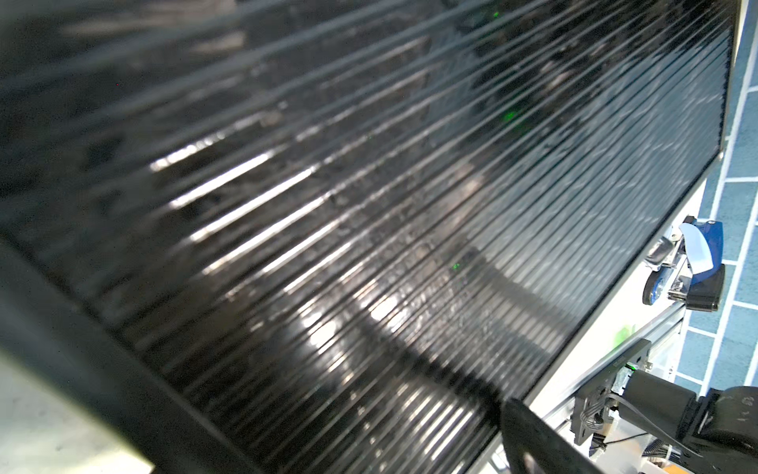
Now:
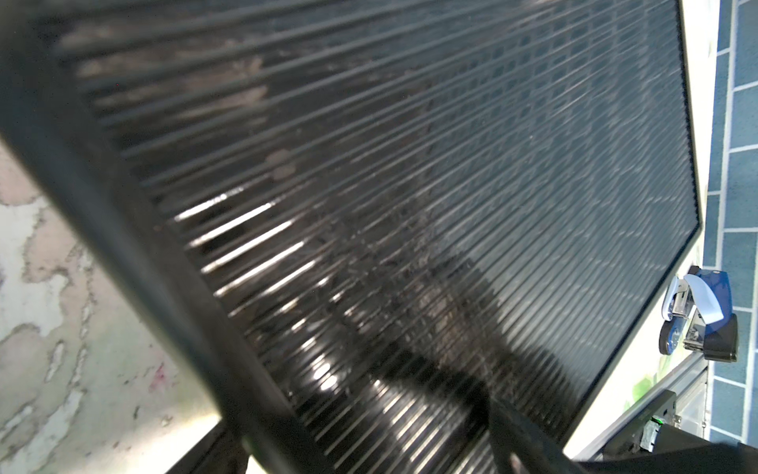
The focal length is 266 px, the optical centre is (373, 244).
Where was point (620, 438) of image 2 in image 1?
[593, 383]
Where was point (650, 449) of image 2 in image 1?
[621, 393]
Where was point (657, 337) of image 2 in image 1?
[643, 287]
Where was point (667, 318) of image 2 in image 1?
[655, 268]
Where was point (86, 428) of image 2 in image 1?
out of view
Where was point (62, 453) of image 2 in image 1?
out of view
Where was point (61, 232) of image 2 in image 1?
out of view
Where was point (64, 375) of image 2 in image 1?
out of view
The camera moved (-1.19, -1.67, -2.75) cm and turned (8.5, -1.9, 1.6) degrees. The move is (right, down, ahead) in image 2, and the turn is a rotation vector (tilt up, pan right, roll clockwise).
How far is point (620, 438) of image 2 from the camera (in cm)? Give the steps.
In image 1: (593, 383)
Lens distortion: small, but non-square pixels can throw off triangulation
Depth by eye ≈ 30.0 cm
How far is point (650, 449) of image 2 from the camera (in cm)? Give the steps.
In image 1: (621, 393)
Lens distortion: small, but non-square pixels can throw off triangulation
Depth by eye ≈ 32.3 cm
